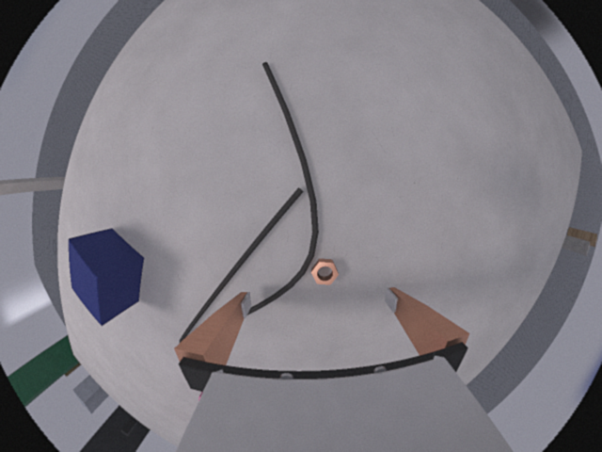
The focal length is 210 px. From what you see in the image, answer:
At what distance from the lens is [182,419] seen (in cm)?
21.2

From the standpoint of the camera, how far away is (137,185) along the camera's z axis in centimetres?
14.5

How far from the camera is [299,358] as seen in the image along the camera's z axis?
0.518ft

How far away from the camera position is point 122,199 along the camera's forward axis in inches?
5.86

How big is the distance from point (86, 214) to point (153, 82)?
183mm

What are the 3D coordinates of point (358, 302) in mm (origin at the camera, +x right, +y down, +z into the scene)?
(44, 58, 145)

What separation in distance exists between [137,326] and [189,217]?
6.80 inches

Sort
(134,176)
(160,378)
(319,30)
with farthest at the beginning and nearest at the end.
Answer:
(160,378)
(134,176)
(319,30)

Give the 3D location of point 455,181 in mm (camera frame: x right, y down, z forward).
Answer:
(120, -35, 125)

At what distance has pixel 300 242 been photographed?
14.1cm

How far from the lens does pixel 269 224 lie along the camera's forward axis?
0.14m

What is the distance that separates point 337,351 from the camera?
0.505ft

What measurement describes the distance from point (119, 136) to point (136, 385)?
412 mm

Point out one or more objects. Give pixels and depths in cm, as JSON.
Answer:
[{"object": "nut", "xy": [324, 278], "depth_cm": 14.0}, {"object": "cube", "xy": [104, 273], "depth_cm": 10.6}]

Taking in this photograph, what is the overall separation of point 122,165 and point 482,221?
1.105 feet

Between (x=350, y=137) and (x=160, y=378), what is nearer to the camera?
(x=350, y=137)

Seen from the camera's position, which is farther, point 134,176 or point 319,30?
point 134,176

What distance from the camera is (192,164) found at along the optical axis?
0.14 m
